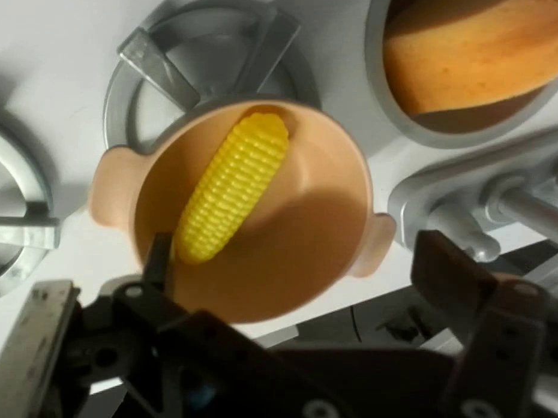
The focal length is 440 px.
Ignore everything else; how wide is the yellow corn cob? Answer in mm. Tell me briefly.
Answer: About 31 mm.
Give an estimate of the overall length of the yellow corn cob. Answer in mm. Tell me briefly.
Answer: 91 mm, roughly.
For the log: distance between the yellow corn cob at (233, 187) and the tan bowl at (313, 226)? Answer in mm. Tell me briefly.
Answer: It's about 59 mm.
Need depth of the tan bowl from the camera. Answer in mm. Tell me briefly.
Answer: Close to 245 mm.
